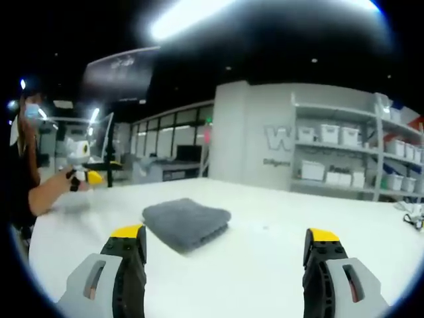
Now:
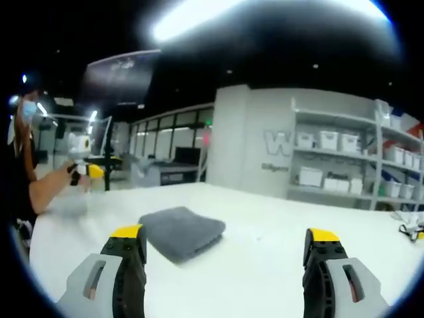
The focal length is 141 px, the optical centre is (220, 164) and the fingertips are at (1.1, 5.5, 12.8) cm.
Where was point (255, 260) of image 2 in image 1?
[260, 251]
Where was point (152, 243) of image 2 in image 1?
[156, 234]
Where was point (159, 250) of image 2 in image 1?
[164, 240]
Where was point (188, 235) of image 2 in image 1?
[193, 225]
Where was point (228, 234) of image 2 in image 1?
[233, 224]
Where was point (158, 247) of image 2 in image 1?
[163, 238]
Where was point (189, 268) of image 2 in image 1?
[194, 258]
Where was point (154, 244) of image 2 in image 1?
[158, 235]
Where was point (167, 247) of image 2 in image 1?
[172, 237]
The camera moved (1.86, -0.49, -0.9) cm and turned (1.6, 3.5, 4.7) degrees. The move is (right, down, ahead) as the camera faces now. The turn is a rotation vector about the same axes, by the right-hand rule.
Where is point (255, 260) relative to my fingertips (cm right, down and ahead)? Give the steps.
Match in image 1: (260, 251)
Lens distortion: too large to triangulate
Depth by eye ~ 23.5 cm
Right of the camera ~ 7.2 cm
Down from the camera ~ 19.8 cm
From the fingertips = (right, down, depth) - fingertips = (7.2, 19.8, 23.5) - (1.1, 5.5, 12.8) = (6.1, 14.3, 10.7) cm
Would closing now pinch that exact spot? no
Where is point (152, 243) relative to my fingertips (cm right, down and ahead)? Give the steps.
Match in image 1: (156, 234)
Lens distortion: too large to triangulate
Depth by eye ~ 24.2 cm
Right of the camera ~ -14.7 cm
Down from the camera ~ 16.9 cm
From the fingertips = (right, down, depth) - fingertips = (-14.7, 16.9, 24.2) - (1.1, 5.5, 12.8) = (-15.8, 11.4, 11.4) cm
Would closing now pinch that exact spot? no
